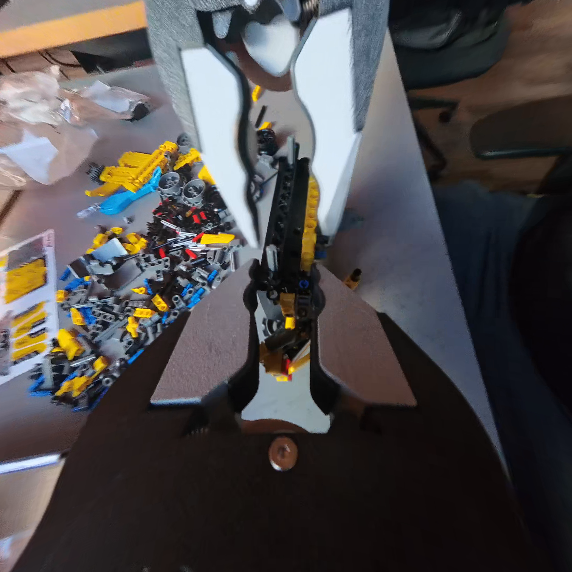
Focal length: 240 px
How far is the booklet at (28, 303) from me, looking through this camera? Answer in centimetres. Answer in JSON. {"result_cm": 28.3}
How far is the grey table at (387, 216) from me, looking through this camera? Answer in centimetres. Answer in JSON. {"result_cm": 25.9}
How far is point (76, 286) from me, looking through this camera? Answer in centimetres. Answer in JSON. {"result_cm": 27.9}
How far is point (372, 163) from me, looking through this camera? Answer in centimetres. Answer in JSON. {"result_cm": 29.2}
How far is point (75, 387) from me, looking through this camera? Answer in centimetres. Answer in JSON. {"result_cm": 22.5}
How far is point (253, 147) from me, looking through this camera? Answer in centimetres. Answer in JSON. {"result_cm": 16.8}
